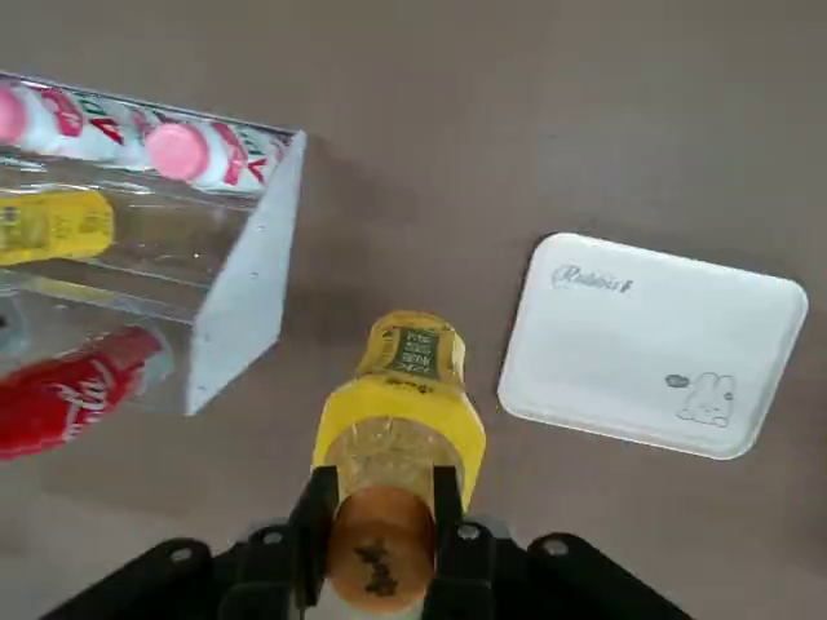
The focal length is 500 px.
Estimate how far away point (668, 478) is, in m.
0.608
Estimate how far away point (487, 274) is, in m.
0.565
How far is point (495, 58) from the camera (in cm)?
51.3
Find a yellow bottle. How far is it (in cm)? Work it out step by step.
Position in the image: (403, 419)
Edge pixels: (317, 441), (474, 483)
Size in pixels = √((474 - 317)² + (483 - 441)²) = 163 px
Real size ≈ 5.8 cm
Distance = focal length × real size / size in pixels = 500 × 5.8 / 163 = 17.8 cm
